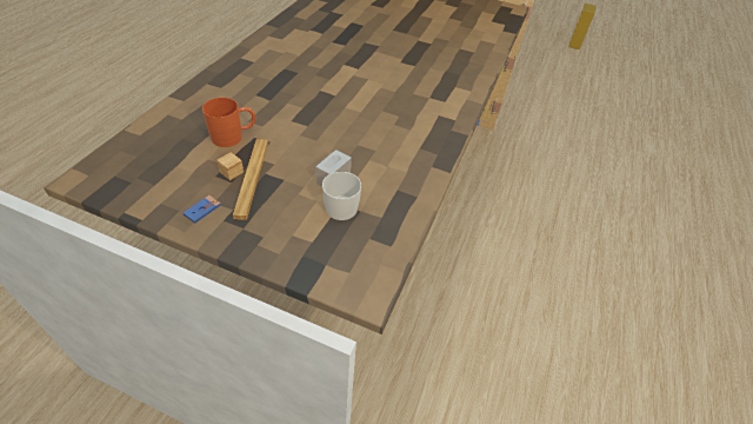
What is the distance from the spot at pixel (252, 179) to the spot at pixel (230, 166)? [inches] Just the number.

2.4

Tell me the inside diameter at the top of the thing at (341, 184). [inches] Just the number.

3.4

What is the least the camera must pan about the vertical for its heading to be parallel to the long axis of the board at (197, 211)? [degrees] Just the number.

32

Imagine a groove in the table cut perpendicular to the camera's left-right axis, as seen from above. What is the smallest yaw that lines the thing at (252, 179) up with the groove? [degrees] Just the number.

3

